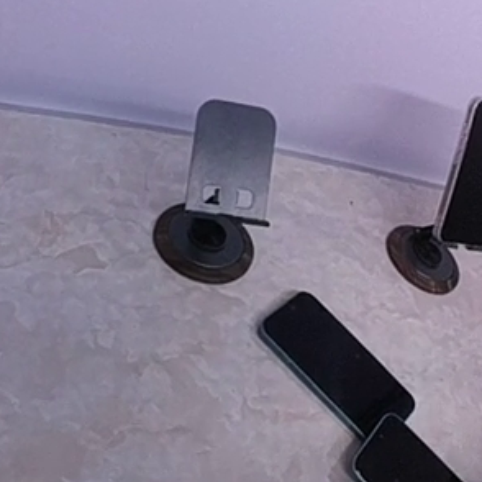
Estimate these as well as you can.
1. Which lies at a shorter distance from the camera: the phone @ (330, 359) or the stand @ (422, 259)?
the phone
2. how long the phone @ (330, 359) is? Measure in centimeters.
12.6 centimeters
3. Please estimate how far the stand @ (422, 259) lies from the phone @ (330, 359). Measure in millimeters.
197 millimeters
